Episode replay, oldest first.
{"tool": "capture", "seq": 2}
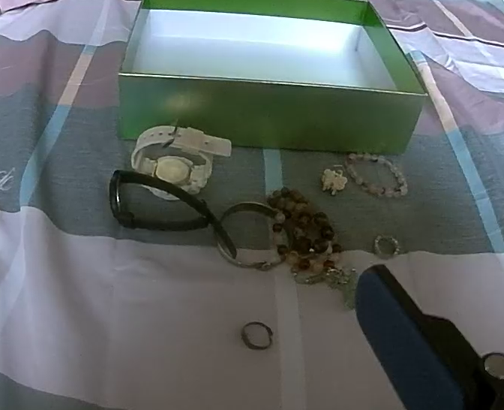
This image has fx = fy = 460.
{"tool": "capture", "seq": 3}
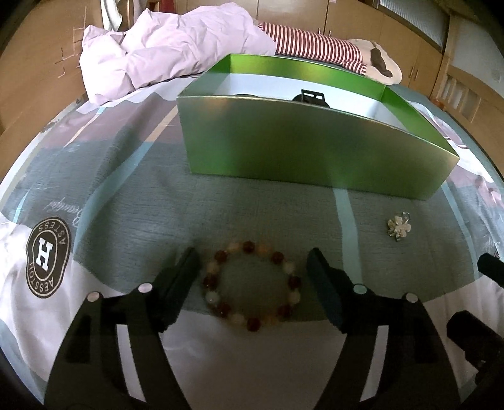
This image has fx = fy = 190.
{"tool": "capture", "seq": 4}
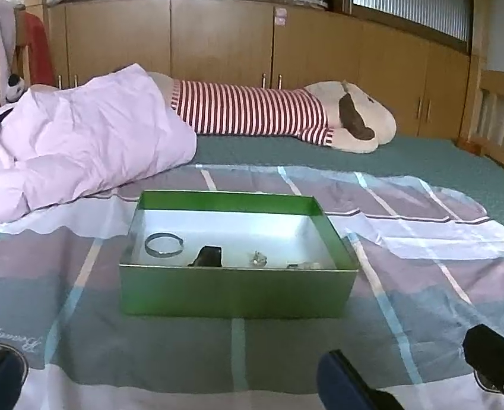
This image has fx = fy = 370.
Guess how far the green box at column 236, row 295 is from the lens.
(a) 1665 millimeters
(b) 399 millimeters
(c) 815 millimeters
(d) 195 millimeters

(b)

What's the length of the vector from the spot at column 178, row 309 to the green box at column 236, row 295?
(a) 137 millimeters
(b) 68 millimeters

(b)

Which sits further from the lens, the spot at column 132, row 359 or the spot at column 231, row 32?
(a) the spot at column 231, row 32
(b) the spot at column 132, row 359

(a)

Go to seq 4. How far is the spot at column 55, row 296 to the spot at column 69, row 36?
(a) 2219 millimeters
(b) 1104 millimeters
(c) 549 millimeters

(b)

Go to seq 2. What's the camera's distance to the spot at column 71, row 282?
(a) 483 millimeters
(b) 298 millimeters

(b)

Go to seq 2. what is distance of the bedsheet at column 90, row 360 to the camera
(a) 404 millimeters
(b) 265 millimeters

(b)

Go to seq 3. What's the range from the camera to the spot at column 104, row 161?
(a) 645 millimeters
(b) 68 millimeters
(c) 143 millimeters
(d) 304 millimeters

(c)

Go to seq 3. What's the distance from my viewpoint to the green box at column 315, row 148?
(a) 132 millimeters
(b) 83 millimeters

(a)

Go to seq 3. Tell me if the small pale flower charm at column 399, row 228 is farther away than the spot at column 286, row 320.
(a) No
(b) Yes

(b)

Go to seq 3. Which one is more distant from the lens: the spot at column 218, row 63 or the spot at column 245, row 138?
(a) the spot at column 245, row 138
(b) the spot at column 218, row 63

(b)

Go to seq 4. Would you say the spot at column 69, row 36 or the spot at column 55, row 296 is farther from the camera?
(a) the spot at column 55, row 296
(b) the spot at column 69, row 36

(b)

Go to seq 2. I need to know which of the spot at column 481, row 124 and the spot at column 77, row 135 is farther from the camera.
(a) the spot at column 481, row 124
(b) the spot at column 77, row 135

(a)

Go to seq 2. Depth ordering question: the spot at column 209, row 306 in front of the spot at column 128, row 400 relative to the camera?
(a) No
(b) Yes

(a)

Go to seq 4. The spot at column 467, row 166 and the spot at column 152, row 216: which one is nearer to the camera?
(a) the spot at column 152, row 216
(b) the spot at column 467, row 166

(a)

